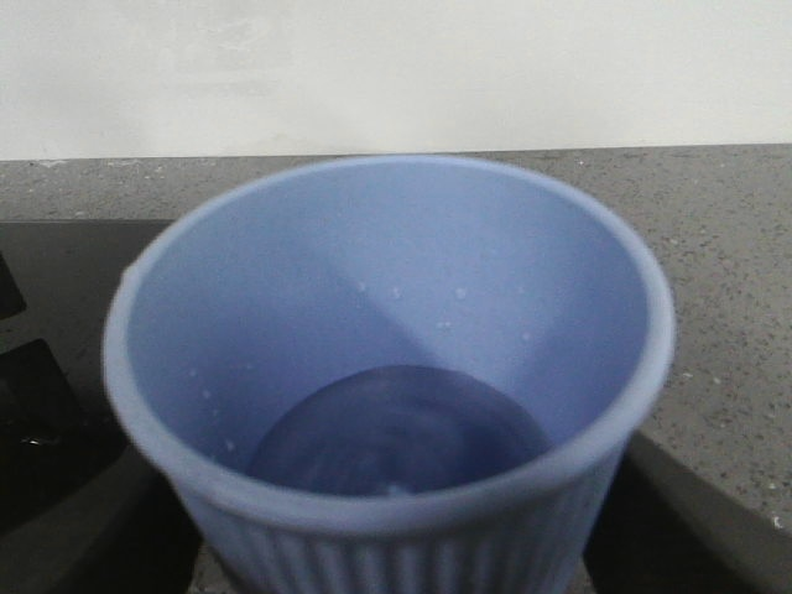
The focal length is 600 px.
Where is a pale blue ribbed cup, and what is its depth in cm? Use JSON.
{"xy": [317, 275], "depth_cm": 12.7}
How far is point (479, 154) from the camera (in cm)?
40.1
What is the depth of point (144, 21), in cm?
37.7
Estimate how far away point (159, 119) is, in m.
0.41
